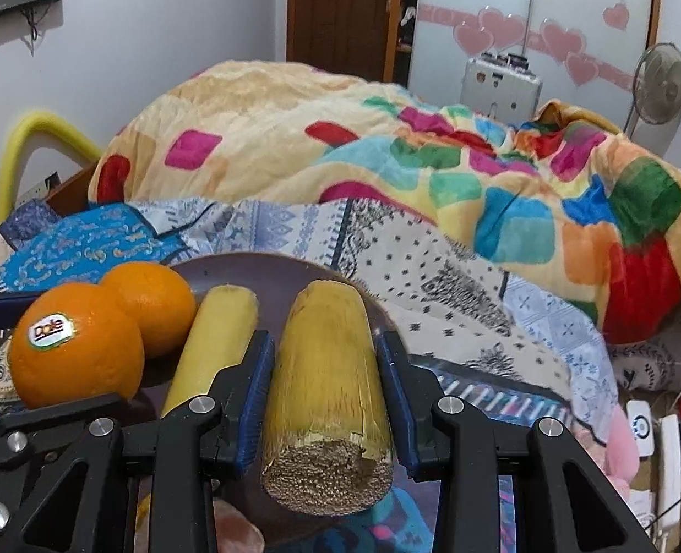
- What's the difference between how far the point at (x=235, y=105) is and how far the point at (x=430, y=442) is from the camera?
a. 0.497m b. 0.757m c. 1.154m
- a.
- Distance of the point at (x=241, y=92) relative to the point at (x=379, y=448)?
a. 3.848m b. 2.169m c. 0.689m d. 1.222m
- c.
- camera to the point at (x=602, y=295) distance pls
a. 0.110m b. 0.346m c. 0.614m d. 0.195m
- b.
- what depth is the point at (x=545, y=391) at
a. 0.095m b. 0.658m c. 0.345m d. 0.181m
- d.
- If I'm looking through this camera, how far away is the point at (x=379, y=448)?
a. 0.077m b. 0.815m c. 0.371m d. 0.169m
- a.
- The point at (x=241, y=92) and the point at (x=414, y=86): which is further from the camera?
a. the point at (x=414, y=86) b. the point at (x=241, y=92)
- a.
